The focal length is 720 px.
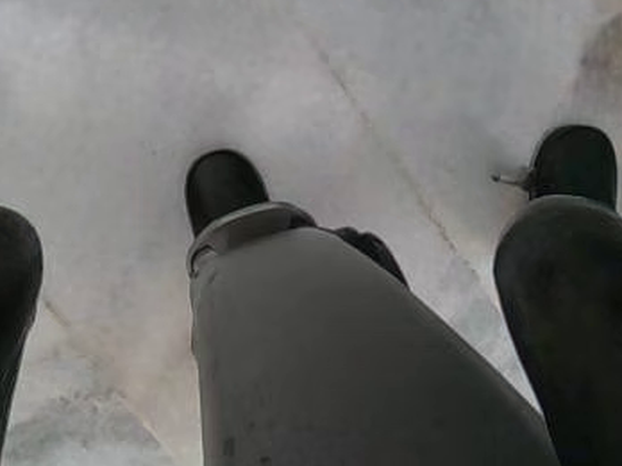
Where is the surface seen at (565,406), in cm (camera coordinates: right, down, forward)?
(3.0, 2.0, 8.9)

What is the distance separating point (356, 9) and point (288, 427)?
50.6 centimetres

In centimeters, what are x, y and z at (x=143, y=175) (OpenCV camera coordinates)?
(-13.6, -4.6, 57.9)

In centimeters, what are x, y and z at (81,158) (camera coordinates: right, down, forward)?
(-18.5, -6.1, 56.7)

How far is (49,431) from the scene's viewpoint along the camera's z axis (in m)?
0.604

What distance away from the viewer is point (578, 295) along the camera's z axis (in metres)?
0.087

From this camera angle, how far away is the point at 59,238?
575 mm

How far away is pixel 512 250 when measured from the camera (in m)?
0.102

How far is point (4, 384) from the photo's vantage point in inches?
3.25

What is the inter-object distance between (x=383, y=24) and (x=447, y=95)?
0.079 meters

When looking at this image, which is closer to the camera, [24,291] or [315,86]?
[24,291]

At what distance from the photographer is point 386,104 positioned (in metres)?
0.600

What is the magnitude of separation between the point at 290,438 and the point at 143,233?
48.3cm

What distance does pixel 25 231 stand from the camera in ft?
0.316

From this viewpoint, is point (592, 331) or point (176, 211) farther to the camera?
point (176, 211)

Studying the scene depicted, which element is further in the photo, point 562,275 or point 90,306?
point 90,306

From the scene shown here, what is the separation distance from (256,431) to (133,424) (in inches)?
20.43

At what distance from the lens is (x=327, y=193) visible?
1.990 feet

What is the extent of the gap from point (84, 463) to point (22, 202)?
23.4cm

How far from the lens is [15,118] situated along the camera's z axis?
0.555 m

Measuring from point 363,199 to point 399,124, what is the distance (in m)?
0.068
